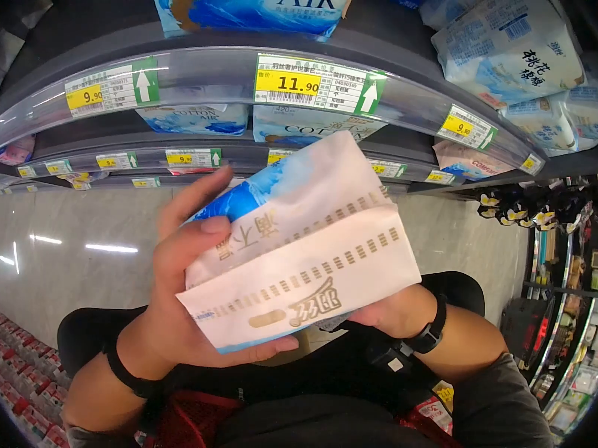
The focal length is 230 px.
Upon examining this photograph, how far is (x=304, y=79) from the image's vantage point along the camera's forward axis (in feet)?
0.439

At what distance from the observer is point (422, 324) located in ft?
0.686

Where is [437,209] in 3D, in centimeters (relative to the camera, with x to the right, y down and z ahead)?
(60.4, -5.7, 86.7)

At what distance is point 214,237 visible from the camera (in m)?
0.102

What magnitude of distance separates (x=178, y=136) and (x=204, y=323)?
294 mm

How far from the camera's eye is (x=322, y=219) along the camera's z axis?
93mm

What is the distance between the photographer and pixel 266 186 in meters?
0.107

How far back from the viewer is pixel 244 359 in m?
0.147

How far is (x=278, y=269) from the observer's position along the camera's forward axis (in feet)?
0.313

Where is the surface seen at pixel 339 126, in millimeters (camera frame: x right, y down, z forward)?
(48, -114, 248)

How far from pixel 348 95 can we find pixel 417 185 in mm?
628

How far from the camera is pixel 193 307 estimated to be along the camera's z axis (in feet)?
0.360

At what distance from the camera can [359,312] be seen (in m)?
0.216

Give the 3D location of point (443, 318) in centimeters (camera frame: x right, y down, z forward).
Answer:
(16.8, 11.2, 21.3)
